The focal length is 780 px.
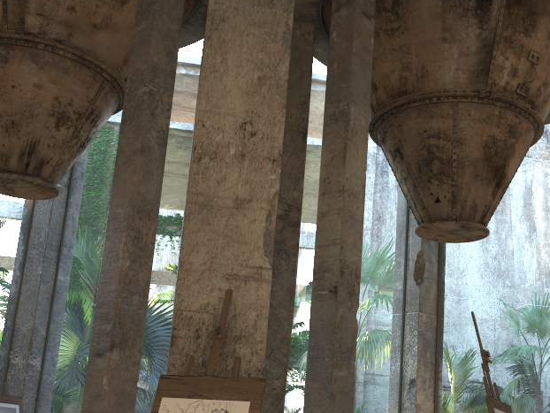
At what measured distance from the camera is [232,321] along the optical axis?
5.11 metres

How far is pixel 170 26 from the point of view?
293 inches

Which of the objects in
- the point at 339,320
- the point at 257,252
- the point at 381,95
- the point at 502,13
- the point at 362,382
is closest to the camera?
the point at 257,252

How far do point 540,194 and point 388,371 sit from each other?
16.4 m

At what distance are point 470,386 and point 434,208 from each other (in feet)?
139

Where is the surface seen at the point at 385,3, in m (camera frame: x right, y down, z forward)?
(1.18, -2.15, 8.39)

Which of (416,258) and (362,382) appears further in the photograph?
(362,382)

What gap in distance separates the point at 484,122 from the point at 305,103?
7.50 feet

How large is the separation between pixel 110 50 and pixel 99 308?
3.00 meters

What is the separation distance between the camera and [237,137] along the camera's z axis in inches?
217

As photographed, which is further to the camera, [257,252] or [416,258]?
[416,258]

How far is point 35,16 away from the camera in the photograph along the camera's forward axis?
7.86m

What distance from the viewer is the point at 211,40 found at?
571 cm

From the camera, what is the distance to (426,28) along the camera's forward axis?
8.18m

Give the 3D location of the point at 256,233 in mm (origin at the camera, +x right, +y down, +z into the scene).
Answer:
(-122, 183, 5304)

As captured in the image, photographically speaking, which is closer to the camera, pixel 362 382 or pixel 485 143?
pixel 485 143

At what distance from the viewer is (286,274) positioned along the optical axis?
8848 mm

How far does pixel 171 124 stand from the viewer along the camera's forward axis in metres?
45.7

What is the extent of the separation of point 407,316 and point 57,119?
5537 mm

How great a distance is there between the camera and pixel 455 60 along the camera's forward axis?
8.12 meters

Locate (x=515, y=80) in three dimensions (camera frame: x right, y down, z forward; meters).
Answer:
(2.53, -1.33, 8.18)

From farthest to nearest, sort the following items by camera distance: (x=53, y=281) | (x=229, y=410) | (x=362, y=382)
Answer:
(x=362, y=382) > (x=53, y=281) > (x=229, y=410)

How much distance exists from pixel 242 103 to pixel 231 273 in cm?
123
